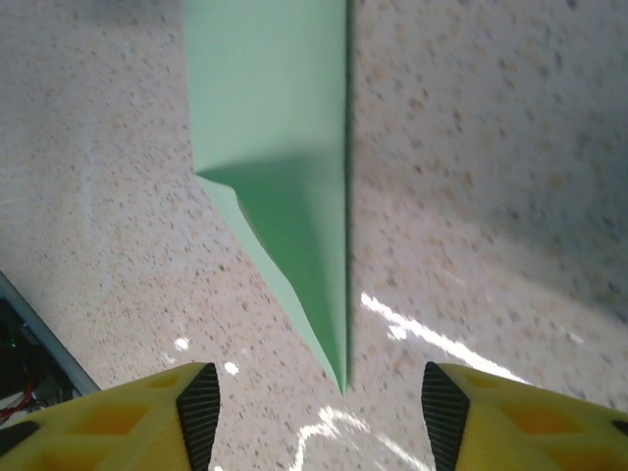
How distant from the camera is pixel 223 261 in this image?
202mm

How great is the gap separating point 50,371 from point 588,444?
1.565 ft

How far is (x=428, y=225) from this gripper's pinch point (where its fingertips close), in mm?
66

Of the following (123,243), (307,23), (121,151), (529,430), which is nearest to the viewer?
(529,430)

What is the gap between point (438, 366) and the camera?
0.085 meters

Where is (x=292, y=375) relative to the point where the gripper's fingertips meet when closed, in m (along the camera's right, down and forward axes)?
(-0.012, 0.031, 0.093)

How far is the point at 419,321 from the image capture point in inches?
5.50

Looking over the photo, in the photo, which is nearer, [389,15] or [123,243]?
[389,15]

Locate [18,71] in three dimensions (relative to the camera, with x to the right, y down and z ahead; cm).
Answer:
(-25.2, -14.2, 32.2)

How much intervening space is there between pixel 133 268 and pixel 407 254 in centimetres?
20.2

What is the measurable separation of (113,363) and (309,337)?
226 millimetres

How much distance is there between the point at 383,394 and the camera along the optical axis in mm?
156

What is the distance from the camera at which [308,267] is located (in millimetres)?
166

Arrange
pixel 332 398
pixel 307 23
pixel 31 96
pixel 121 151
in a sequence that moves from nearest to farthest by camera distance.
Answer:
pixel 307 23 < pixel 332 398 < pixel 121 151 < pixel 31 96

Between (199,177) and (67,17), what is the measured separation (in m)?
0.166

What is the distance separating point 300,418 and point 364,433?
0.121 feet

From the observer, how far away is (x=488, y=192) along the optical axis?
4.62 inches

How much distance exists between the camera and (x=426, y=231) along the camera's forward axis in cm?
13.2

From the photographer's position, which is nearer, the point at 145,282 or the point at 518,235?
the point at 518,235

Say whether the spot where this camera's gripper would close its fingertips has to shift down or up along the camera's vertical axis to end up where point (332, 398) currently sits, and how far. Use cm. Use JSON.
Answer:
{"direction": "down", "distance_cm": 3.8}

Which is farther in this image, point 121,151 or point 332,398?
point 121,151

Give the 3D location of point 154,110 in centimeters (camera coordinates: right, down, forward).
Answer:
(-9.0, -7.3, 21.4)

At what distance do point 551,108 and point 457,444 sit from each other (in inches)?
3.51

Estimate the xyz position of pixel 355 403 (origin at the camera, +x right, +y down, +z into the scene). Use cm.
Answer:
(1.7, 7.1, 16.5)

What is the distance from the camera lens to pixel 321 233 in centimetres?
15.8

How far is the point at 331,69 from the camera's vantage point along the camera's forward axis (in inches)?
5.59

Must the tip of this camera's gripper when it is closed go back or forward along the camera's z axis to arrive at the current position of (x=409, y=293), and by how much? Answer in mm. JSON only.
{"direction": "forward", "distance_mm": 47}
